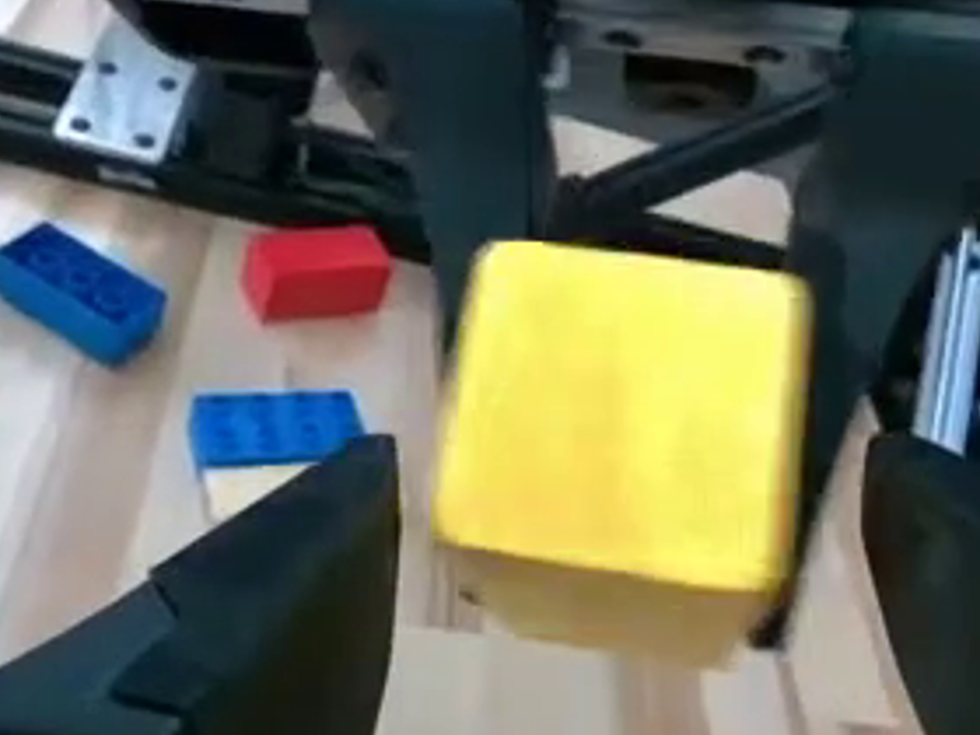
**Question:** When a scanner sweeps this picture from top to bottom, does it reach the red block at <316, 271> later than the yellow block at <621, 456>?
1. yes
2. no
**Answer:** 2. no

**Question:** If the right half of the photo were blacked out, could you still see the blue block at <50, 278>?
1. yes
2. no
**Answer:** 1. yes

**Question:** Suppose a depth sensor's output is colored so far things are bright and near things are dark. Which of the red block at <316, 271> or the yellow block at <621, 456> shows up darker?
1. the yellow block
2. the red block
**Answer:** 1. the yellow block

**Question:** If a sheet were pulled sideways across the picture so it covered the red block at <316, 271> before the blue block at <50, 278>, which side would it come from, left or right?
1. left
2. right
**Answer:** 2. right

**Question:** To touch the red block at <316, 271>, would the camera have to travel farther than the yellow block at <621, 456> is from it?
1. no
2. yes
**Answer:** 2. yes

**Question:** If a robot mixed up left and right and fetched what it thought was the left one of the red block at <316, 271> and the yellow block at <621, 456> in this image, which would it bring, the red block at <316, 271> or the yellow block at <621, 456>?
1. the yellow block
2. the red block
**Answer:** 1. the yellow block

